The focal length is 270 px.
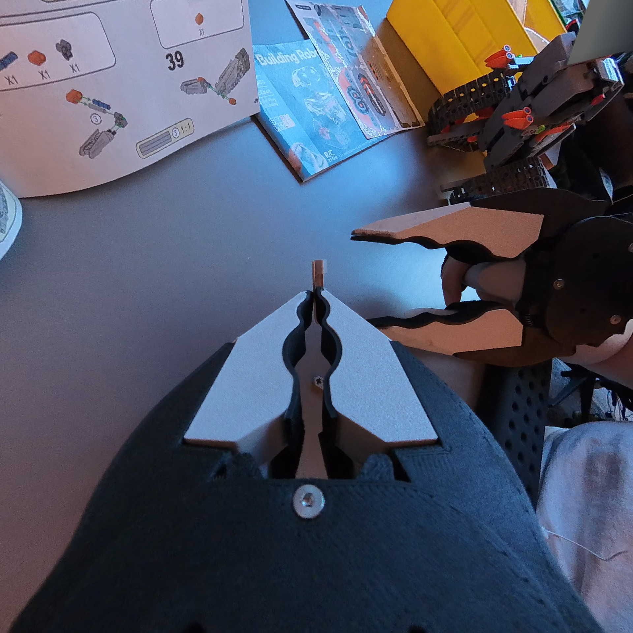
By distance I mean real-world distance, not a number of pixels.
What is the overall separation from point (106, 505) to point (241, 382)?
3.8 cm

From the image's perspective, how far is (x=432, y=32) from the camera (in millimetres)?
352

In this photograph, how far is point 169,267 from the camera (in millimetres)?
173

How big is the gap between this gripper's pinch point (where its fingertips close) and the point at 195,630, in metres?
0.130

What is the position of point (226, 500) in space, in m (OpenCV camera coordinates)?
(-0.017, 0.035, 0.050)

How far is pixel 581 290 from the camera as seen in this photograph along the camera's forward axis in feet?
0.493

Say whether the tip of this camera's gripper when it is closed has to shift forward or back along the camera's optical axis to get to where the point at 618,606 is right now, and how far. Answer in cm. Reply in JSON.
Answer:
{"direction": "forward", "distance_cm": 6.6}

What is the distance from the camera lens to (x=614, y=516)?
0.816 ft

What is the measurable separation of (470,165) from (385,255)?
26.3cm

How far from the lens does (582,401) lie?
1.770 m

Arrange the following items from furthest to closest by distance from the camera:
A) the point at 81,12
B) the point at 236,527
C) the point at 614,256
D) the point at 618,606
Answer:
the point at 618,606, the point at 614,256, the point at 81,12, the point at 236,527

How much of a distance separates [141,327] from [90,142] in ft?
0.338

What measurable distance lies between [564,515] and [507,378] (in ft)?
0.460

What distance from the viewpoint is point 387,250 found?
0.274 m

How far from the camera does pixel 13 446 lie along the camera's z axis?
125mm

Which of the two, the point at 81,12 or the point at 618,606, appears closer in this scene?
the point at 81,12

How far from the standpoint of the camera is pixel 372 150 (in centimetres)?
29.6

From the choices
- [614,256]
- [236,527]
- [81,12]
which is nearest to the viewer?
[236,527]

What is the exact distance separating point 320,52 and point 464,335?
33.0 centimetres

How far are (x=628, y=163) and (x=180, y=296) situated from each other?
1053 millimetres

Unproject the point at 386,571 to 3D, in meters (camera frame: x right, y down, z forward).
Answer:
(0.011, 0.040, 0.042)

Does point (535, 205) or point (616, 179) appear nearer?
point (535, 205)

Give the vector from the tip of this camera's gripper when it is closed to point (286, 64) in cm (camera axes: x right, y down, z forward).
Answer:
(-2.8, -22.9, 10.4)

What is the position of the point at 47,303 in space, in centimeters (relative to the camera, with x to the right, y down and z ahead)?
(-14.3, -0.7, 14.1)

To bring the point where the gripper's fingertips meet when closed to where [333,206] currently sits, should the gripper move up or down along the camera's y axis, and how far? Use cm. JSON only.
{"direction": "up", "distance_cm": 9.0}

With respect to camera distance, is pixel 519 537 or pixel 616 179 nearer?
pixel 519 537

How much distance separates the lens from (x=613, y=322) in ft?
0.510
